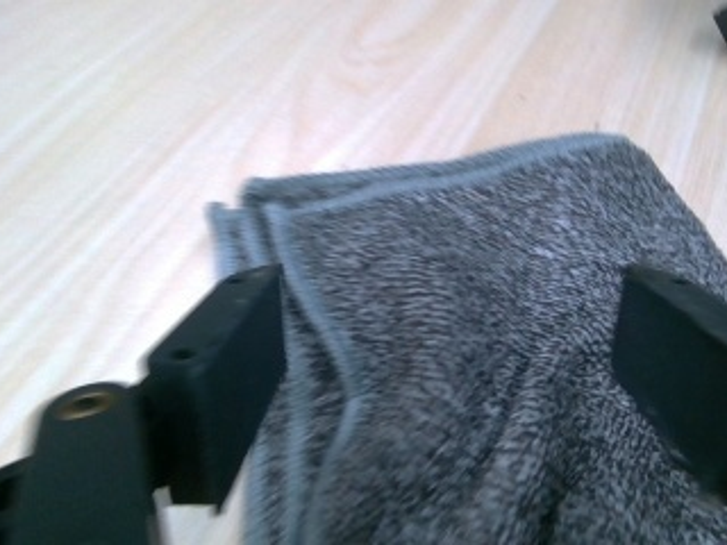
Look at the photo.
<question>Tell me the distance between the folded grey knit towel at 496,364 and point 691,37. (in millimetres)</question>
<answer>About 208 millimetres.</answer>
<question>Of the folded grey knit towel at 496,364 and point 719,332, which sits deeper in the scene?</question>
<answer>The folded grey knit towel at 496,364.</answer>
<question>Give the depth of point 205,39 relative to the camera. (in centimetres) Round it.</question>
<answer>About 25 centimetres.</answer>
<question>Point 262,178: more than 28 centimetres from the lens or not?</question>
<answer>No.</answer>
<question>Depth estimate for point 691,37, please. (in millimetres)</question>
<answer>About 223 millimetres.</answer>
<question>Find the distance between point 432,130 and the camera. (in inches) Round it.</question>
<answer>About 8 inches.</answer>
